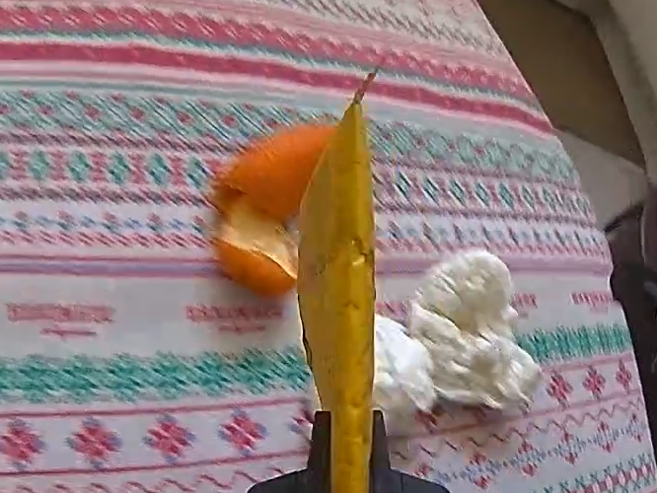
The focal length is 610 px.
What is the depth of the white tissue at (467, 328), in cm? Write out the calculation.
Real size ≈ 7.1 cm
Endpoints: (446, 259), (492, 408)
Size in the image = √((492 − 446)² + (408 − 259)²) = 156 px
Depth = focal length × real size / size in the image = 610 × 7.1 / 156 = 27.8 cm
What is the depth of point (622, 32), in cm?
102.4
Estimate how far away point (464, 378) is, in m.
0.268
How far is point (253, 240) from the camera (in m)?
0.259
